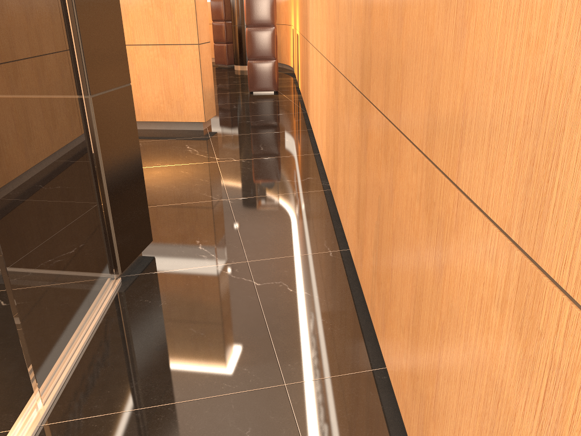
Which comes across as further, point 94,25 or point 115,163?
point 115,163

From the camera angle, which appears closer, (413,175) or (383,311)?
(413,175)

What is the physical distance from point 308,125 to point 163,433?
4620 mm

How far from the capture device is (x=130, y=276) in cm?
262

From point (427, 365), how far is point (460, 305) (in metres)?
0.32

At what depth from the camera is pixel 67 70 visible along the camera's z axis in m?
2.03

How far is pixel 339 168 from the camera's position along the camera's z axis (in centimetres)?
296

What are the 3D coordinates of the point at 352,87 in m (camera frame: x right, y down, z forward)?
(0.29, -0.61, 2.37)

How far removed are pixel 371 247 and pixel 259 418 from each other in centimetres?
75

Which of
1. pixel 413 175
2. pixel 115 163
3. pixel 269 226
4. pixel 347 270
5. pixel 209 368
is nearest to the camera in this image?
pixel 413 175

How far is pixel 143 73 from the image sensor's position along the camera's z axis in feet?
18.2

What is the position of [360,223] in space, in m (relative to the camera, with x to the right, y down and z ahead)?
(0.31, 0.02, 2.25)

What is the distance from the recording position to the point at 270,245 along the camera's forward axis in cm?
292

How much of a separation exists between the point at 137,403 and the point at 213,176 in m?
2.58

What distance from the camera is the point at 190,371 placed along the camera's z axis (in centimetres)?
192

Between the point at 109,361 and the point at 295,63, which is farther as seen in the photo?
the point at 295,63

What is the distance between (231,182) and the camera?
157 inches

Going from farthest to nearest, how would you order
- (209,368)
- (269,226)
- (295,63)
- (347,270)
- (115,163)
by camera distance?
(295,63) > (269,226) > (347,270) > (115,163) > (209,368)

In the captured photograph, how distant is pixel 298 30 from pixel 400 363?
7085 mm

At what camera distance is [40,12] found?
180 centimetres

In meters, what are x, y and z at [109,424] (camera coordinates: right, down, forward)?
(-0.60, 0.69, 1.68)

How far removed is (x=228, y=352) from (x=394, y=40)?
131 cm

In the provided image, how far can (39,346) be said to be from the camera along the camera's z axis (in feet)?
5.65
